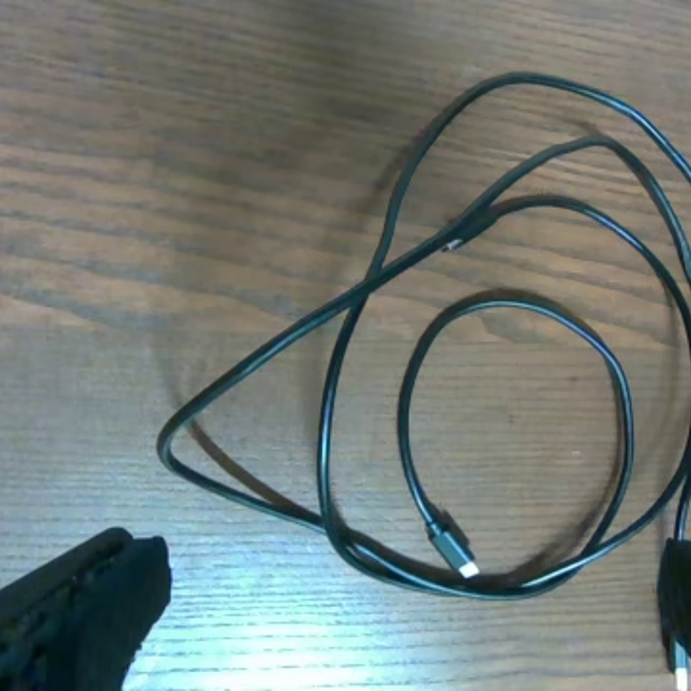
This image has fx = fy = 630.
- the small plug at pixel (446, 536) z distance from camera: 10.9 inches.
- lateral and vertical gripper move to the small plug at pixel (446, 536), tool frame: Right by 0.5 inches, down by 4.9 inches.
